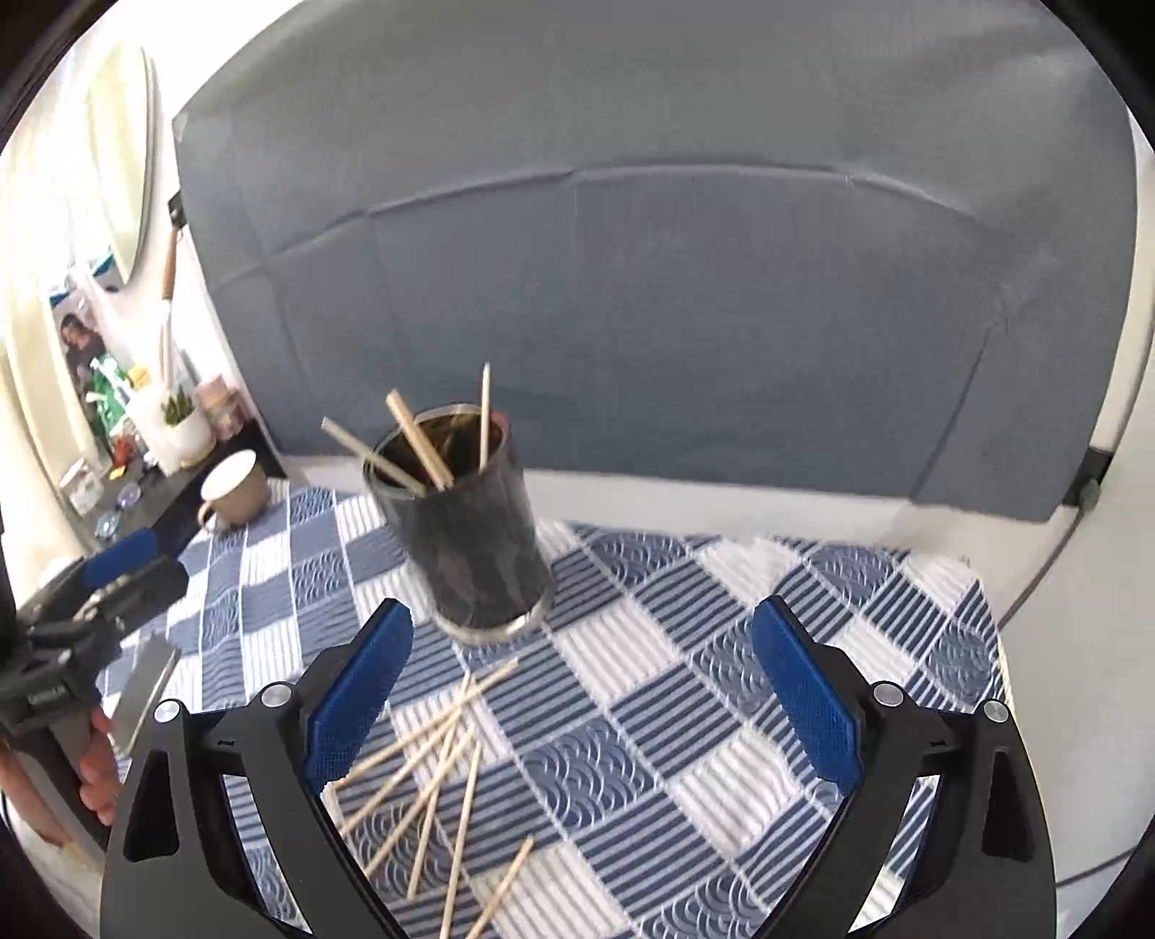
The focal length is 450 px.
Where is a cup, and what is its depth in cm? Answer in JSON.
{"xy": [471, 536], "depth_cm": 27.7}
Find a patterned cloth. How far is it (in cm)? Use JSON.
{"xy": [643, 747], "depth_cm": 26.5}
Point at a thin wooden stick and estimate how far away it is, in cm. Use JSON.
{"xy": [527, 846], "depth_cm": 21.4}
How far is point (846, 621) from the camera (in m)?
0.312
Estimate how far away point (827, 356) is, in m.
0.320
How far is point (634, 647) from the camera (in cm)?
32.9
